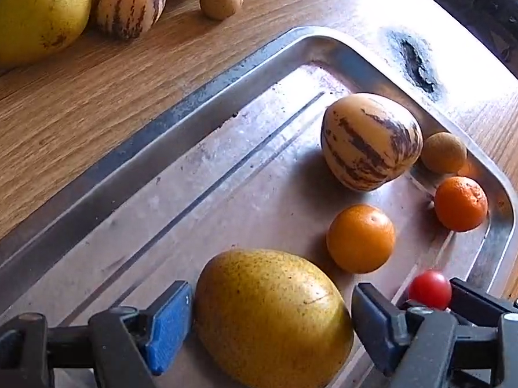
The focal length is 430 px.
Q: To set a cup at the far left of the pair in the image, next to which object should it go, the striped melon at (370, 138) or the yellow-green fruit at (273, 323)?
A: the yellow-green fruit
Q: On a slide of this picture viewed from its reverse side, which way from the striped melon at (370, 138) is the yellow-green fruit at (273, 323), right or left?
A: right
